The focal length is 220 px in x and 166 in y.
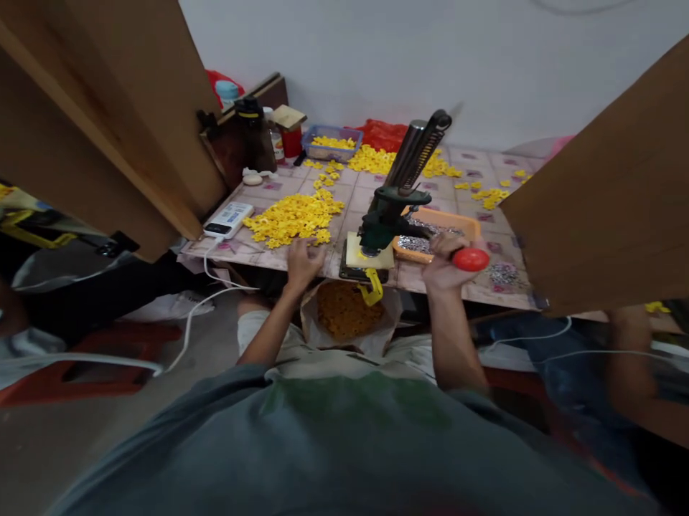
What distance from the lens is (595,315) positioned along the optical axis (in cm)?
54.6

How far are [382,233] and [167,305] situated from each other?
1103 mm

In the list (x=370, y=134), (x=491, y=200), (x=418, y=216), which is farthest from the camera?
(x=370, y=134)

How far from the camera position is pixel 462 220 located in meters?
0.64

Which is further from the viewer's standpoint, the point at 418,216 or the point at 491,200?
the point at 491,200

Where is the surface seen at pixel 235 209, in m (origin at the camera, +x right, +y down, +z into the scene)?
(-0.294, -0.176, 0.590)

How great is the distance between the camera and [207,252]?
52.2 cm

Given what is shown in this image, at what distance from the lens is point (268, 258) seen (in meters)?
0.55

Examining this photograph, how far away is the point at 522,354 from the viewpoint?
33.28 inches

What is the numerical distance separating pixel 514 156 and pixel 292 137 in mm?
941

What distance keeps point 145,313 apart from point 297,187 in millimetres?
981

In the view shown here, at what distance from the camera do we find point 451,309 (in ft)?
1.08

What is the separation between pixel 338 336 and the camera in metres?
0.89

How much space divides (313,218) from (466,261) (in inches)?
17.68

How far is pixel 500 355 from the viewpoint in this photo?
2.946 feet

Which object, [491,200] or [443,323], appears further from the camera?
[491,200]

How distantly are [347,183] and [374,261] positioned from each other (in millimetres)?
425

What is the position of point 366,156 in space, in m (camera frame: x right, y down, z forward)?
(0.082, -0.506, 0.832)

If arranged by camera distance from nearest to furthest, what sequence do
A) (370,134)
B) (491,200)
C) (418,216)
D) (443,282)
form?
(443,282)
(418,216)
(491,200)
(370,134)

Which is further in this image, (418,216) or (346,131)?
(346,131)

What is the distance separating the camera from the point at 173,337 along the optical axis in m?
1.06

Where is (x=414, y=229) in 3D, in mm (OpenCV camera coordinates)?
(126, -69, 411)

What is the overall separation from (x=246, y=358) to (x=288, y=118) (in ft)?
2.88
